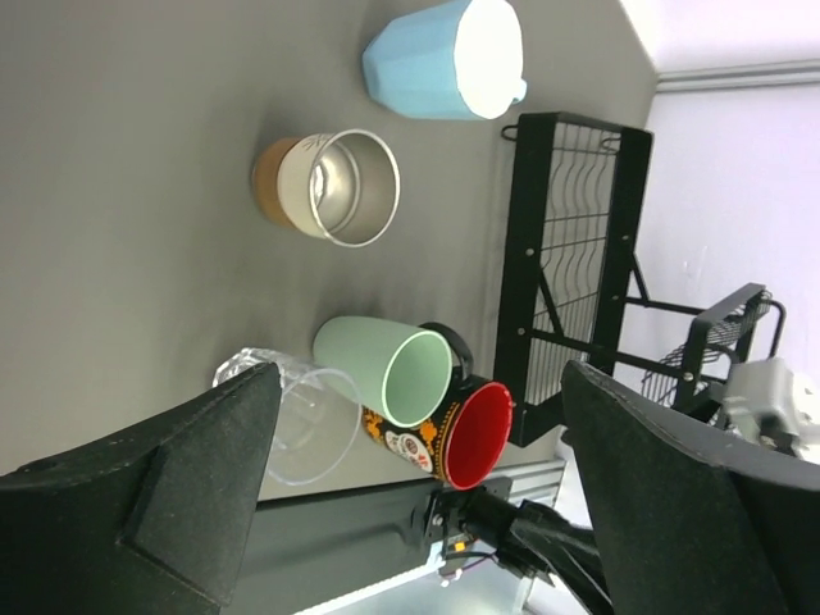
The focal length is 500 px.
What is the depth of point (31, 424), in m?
0.296
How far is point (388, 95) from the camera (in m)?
0.398
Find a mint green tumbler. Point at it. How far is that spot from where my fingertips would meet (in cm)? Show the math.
Where the fingertips would meet: pixel (419, 373), depth ≈ 14.9 cm
Mint green tumbler: pixel (386, 361), depth ≈ 36.5 cm
Forward = object depth - fingertip depth = 36.5 - 14.9 = 21.6 cm
Right of the fingertips ≈ -2.3 cm
Down from the fingertips ≈ 2.0 cm
Distance = sqrt(forward^2 + right^2 + down^2) = sqrt(21.6^2 + (-2.3)^2 + 2.0^2) = 21.8 cm
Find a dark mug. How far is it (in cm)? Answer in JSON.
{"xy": [459, 458], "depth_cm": 49.3}
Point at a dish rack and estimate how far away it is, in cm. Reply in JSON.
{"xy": [579, 167], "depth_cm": 69.1}
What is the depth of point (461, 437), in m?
0.510
